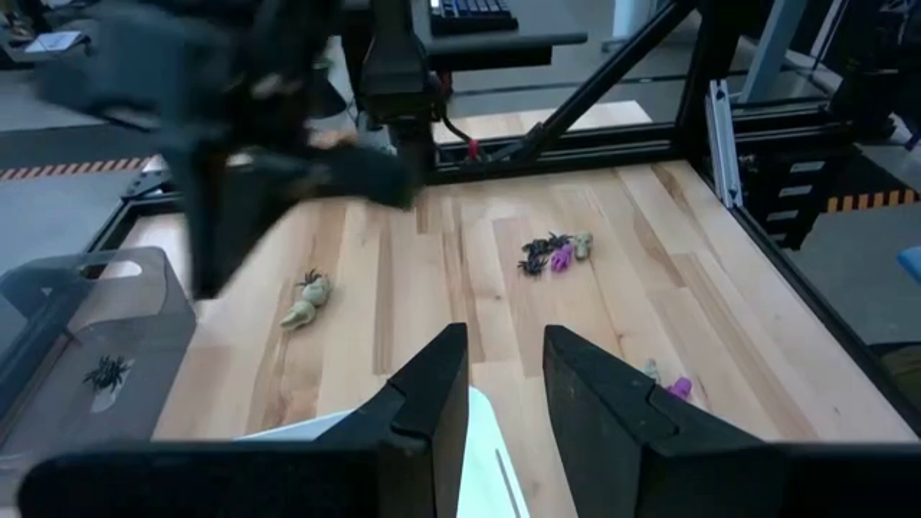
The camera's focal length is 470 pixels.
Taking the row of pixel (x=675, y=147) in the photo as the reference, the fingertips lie below it.
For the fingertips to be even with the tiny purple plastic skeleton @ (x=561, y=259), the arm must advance 36cm.
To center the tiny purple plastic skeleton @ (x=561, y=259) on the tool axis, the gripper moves 9cm right and 11cm down.
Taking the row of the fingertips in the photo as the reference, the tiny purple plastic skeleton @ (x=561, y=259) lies above it.
